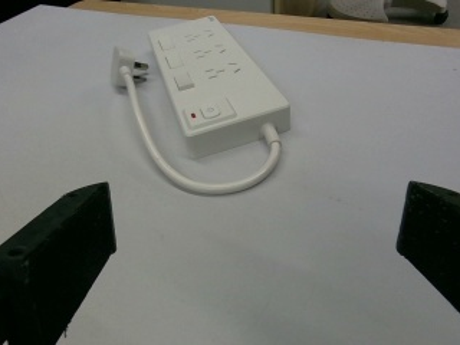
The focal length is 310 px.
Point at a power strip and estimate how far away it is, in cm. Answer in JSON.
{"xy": [227, 99], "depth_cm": 25.7}
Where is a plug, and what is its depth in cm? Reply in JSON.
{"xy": [124, 61], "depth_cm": 31.4}
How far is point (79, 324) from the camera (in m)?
0.169
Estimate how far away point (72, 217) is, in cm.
7.2
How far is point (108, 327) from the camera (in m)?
0.167
